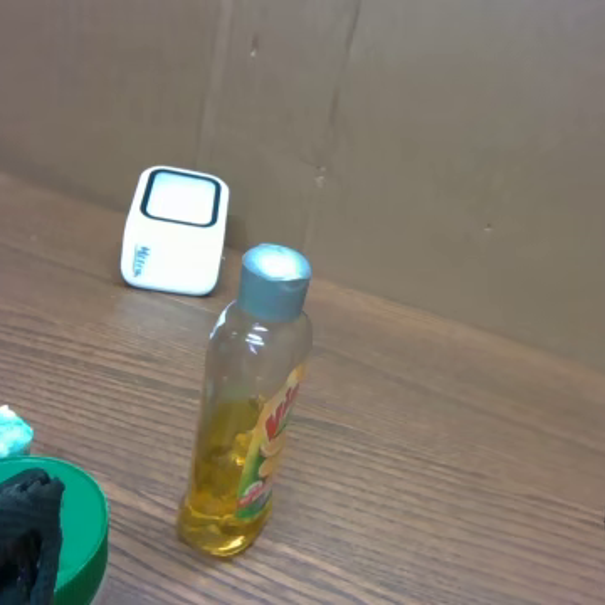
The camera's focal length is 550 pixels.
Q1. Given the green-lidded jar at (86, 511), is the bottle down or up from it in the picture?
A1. up

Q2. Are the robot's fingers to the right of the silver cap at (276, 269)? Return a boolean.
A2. true

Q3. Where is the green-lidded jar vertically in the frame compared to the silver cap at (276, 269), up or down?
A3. down

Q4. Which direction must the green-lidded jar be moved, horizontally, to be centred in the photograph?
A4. right

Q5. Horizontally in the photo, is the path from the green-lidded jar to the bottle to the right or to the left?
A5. right

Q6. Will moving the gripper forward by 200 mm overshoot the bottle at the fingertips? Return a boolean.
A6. true

